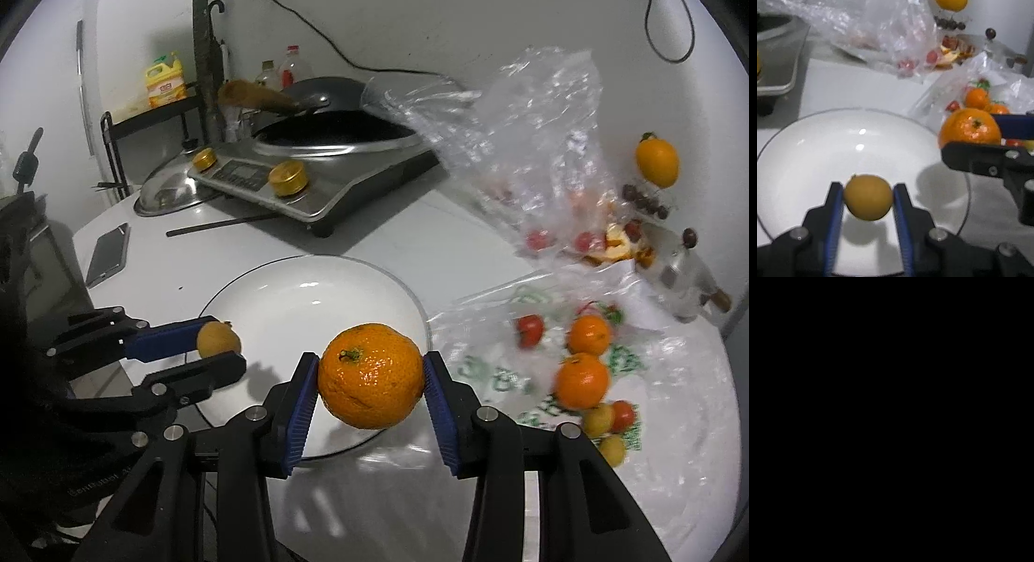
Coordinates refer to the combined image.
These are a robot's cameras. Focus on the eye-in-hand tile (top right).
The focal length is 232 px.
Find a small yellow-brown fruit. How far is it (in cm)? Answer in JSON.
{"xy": [868, 202], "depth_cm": 10.7}
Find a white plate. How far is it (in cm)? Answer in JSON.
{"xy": [808, 153], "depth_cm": 21.7}
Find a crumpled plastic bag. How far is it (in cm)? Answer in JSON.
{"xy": [883, 2], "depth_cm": 35.3}
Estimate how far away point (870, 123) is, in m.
0.245
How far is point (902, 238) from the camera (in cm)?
8.6
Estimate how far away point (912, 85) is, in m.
0.392
